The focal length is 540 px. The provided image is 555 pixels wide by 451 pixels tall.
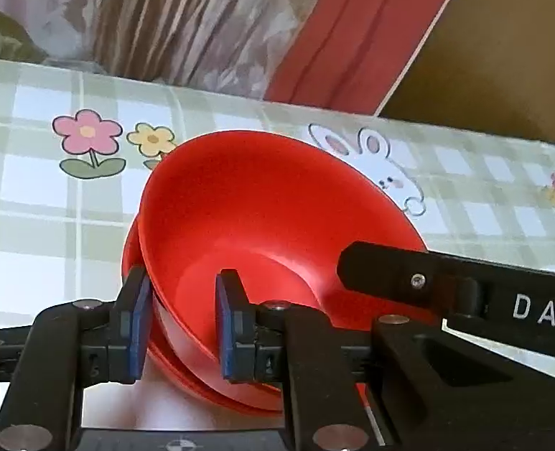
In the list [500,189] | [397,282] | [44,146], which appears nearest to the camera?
[397,282]

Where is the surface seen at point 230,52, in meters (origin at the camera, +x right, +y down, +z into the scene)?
(-0.030, -0.117, 0.355)

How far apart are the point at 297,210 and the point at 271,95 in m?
0.20

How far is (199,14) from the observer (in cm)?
32.4

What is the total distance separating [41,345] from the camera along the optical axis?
0.08 meters

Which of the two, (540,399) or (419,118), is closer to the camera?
(540,399)

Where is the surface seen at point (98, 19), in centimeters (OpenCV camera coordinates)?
(-11.1, -12.8, 30.9)

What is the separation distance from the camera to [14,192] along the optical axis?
0.804 feet

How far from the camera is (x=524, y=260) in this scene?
0.37 metres

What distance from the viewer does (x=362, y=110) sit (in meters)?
0.43

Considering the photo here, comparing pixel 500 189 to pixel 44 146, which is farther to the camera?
pixel 500 189

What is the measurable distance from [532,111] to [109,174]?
402 millimetres

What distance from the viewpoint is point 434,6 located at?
356 millimetres

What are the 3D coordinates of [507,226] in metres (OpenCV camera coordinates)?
(0.179, 0.006, 0.393)

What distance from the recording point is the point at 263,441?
2.57 inches

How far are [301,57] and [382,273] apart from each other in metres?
0.23

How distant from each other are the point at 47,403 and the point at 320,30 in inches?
13.13

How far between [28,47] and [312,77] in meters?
0.20

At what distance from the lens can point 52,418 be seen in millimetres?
64

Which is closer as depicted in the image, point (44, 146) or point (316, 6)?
point (44, 146)

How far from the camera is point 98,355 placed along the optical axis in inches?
3.78

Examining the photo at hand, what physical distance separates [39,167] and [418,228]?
0.23 m

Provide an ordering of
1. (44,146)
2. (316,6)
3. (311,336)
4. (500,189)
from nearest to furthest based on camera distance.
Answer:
1. (311,336)
2. (44,146)
3. (316,6)
4. (500,189)
